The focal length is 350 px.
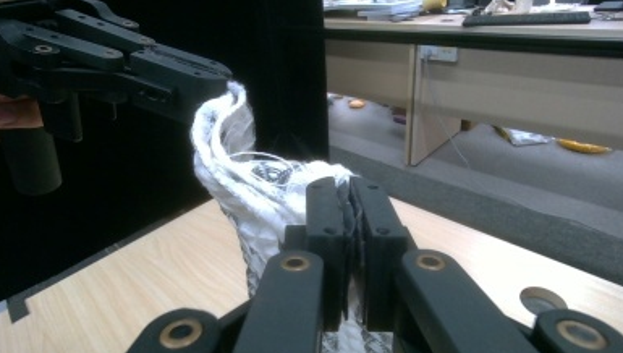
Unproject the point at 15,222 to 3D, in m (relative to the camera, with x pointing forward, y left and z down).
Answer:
(1.015, 0.870, 0.136)

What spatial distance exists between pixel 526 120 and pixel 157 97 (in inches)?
64.00

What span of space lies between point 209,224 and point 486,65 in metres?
1.35

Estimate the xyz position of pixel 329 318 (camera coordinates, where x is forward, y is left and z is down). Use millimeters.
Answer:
(78, -4, 32)

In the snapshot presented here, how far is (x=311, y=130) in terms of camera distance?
166.3 centimetres

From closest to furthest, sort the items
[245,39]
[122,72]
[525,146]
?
[122,72] → [245,39] → [525,146]

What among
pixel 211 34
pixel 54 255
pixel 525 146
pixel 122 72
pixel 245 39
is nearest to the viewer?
pixel 122 72

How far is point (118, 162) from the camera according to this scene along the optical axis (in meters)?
1.14

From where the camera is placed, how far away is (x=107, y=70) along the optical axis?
144 mm

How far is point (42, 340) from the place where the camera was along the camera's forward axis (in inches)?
17.46

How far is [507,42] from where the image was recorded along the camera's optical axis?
1.10 metres

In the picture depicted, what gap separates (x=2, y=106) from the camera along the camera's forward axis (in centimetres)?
16.2

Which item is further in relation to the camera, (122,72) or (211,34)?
(211,34)

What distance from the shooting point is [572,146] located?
1.89 m

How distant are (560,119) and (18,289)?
199.3 cm

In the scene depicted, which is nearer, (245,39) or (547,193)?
(245,39)

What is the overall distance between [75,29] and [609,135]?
1634mm

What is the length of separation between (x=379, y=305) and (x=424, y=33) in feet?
4.24

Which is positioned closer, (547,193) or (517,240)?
(517,240)

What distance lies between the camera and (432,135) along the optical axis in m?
1.94

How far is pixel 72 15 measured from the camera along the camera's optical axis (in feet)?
0.54

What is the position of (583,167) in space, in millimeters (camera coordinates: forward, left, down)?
(1749, -1352, -44)

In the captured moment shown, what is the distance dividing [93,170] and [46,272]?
372 millimetres
